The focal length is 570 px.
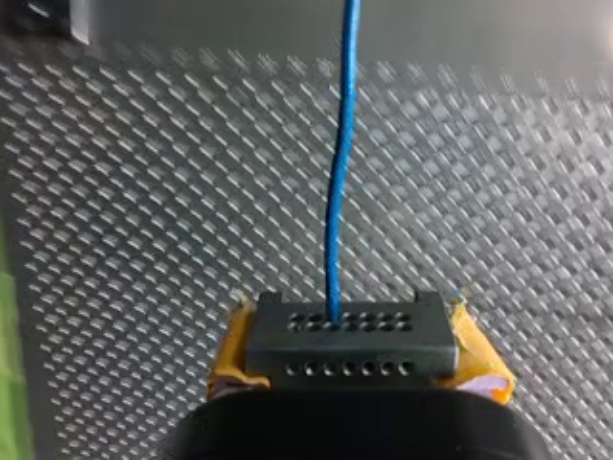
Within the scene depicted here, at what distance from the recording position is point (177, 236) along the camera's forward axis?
0.456 m

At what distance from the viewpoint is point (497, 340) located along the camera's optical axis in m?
0.448

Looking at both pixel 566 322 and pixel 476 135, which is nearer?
pixel 476 135

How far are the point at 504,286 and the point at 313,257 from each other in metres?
0.147

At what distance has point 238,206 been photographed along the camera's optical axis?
1.437 feet

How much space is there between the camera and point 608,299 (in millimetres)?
420

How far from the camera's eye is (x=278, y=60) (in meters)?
0.392

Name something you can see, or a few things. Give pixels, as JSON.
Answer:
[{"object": "black perforated block", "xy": [353, 351]}]

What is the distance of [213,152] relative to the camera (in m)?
0.424

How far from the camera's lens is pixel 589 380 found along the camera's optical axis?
449 mm

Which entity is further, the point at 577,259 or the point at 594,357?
the point at 594,357

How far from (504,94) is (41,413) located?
492 mm

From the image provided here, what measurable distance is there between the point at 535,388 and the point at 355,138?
0.828 feet

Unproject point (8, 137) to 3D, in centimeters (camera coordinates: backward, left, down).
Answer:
(-44.6, 22.0, -6.9)

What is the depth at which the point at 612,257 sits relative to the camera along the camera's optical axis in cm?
40.7

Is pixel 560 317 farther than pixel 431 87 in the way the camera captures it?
Yes

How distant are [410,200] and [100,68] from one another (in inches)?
9.29

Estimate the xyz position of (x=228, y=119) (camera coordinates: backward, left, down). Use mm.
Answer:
(-413, 54, -78)
